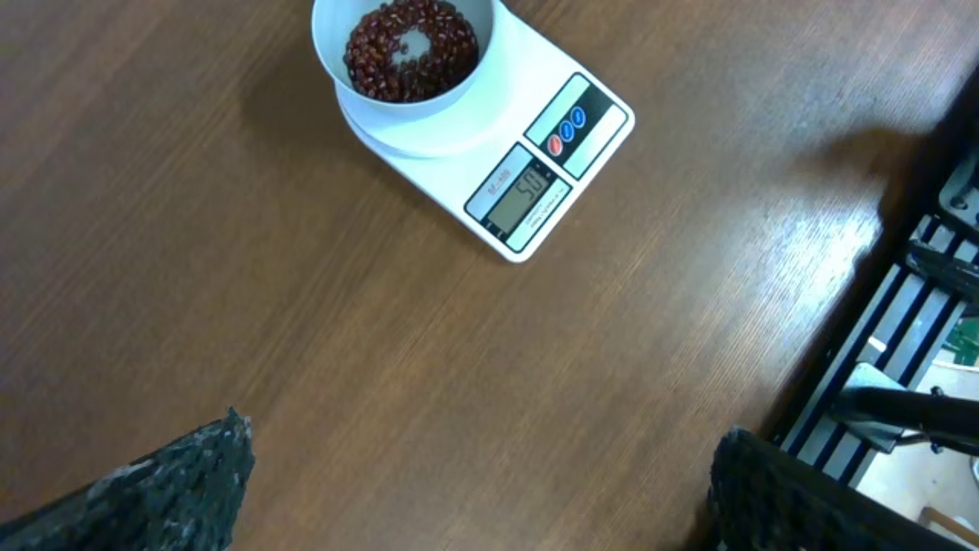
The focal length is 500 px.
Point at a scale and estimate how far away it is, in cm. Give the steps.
Position in the image: (500, 152)
Edges: (414, 185), (537, 32)
Size in pixels = √((537 − 414)² + (185 − 32)²) = 196 px
Physical size ≈ 15.4 cm
Distance from the camera = focal length × physical size / size in pixels = 500 × 15.4 / 196 = 39.3 cm
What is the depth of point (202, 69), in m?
0.41
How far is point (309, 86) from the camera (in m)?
0.41
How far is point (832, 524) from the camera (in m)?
0.07
